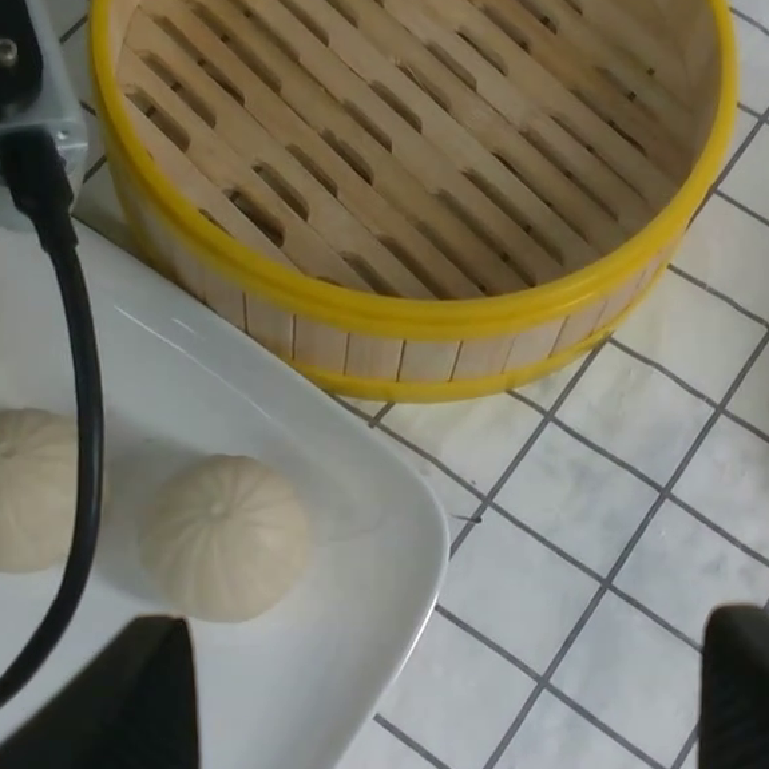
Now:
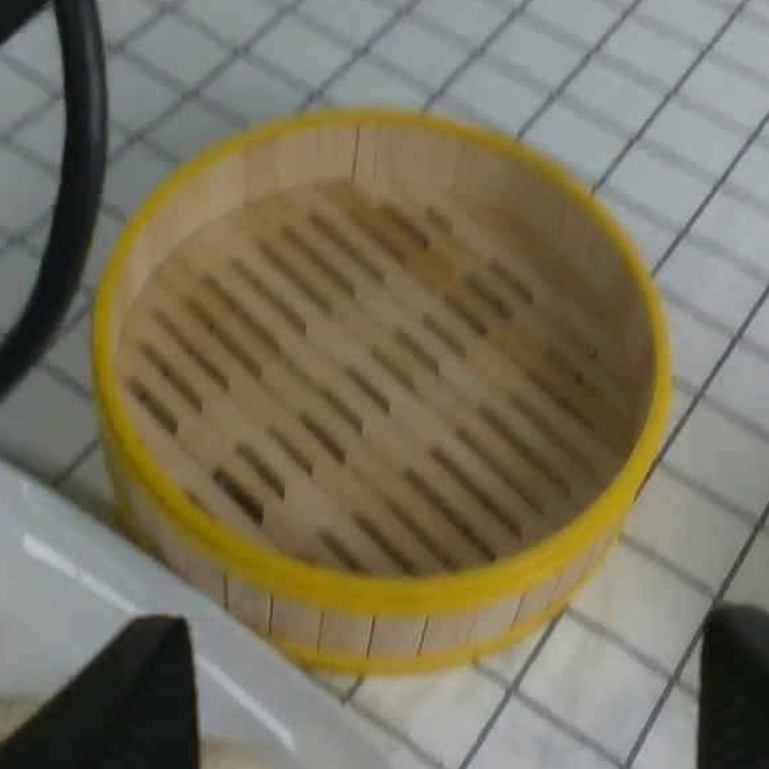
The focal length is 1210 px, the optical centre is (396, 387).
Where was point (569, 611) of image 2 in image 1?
[611, 340]
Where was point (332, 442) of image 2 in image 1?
[358, 161]
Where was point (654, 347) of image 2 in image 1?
[719, 65]
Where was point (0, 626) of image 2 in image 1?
[13, 348]
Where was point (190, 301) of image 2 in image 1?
[199, 7]
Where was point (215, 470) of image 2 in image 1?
[232, 188]
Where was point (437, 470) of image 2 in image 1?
[473, 192]
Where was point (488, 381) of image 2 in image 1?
[531, 100]
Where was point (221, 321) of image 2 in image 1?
[240, 29]
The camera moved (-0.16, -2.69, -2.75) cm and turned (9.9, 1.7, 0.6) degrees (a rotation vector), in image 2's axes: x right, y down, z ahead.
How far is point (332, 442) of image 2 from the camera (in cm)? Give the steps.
Match in image 1: (358, 161)
Lens distortion: small
With the camera's turn undone = (358, 161) rotated by (-9.9, -1.7, -0.6) degrees = (322, 373)
Disparity in y = 373 - 442 = -69 px
Pixels from centre = 373 - 387 = -14 px
Depth = (focal length × move down - pixels from centre × move ahead) / disparity = (1210 × (-2.69) - (-14) × (-2.75)) / (-69) = (-3254.9 - 38.5) / (-69) = -3293.4 / (-69) = 47.7 cm
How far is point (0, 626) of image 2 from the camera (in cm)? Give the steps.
Match in image 1: (13, 348)
Lens distortion: small
With the camera's turn undone = (13, 348) rotated by (-9.9, -1.7, -0.6) degrees = (-30, 563)
Disparity in y = 563 - 626 = -63 px
Pixels from centre = 563 - 387 = 176 px
Depth = (focal length × move down - pixels from centre × move ahead) / disparity = (1210 × (-2.69) - 176 × (-2.75)) / (-63) = (-3254.9 - (-484)) / (-63) = -2770.9 / (-63) = 44.0 cm
